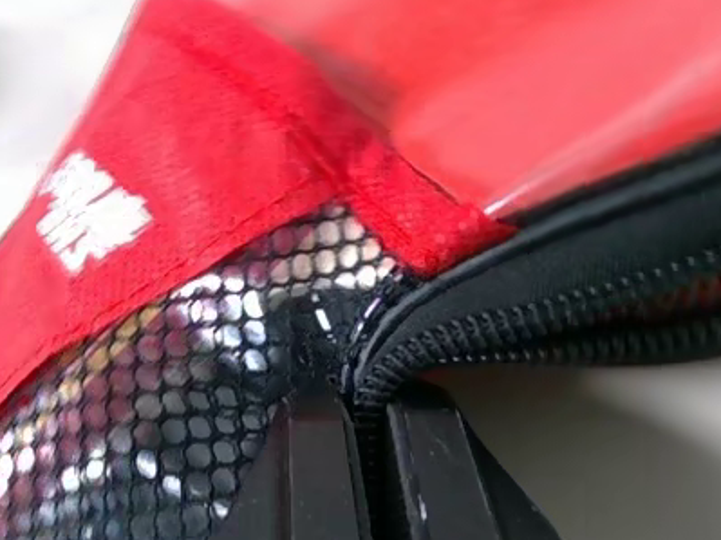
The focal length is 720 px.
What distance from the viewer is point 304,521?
0.06 metres

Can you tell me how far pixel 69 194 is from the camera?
0.11 meters

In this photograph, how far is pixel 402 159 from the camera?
3.91 inches

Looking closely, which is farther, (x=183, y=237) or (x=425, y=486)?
(x=183, y=237)

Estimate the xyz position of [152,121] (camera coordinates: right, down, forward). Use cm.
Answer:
(-3.2, -2.3, 10.9)

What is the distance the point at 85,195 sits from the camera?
108 mm

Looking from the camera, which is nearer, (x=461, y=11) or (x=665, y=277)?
(x=665, y=277)

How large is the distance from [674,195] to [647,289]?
0.033 ft

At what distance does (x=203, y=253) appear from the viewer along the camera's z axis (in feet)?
0.33

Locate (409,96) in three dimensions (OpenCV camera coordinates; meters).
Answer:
(0.007, -0.025, 0.108)

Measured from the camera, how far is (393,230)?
9.3 cm

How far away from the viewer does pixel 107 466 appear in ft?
0.33

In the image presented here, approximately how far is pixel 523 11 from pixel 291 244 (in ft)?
0.16

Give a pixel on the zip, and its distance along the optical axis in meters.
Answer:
(373, 412), 0.082 meters

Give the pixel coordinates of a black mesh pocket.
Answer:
[64, 533]

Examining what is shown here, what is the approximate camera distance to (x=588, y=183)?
0.08 metres

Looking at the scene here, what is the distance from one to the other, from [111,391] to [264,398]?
0.03 m
